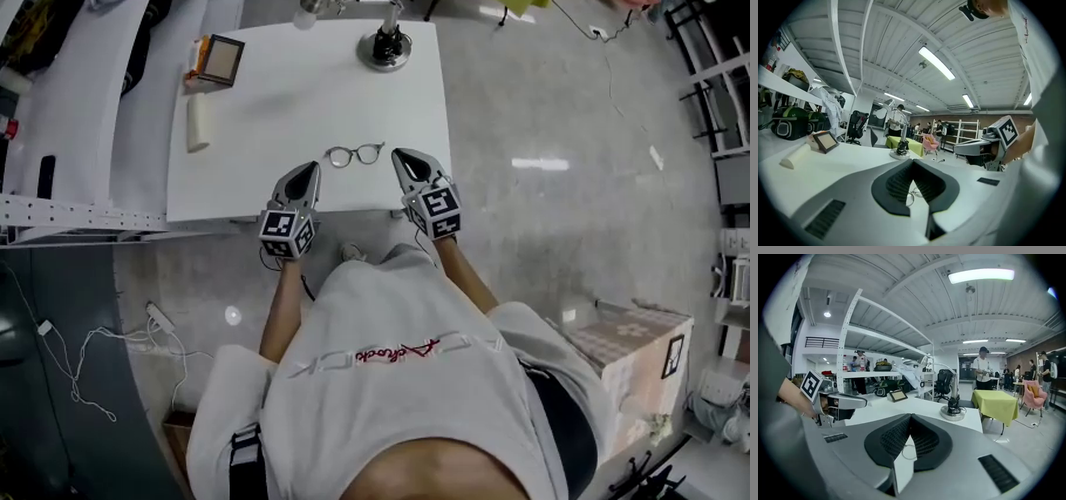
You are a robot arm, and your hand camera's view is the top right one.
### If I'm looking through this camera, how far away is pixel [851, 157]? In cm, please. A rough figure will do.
~29cm

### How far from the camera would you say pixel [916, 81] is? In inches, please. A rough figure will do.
~111in

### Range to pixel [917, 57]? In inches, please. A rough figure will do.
~66in

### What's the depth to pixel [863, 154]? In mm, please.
~356mm

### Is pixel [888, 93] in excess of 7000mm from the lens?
No

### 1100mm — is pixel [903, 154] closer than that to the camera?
Yes

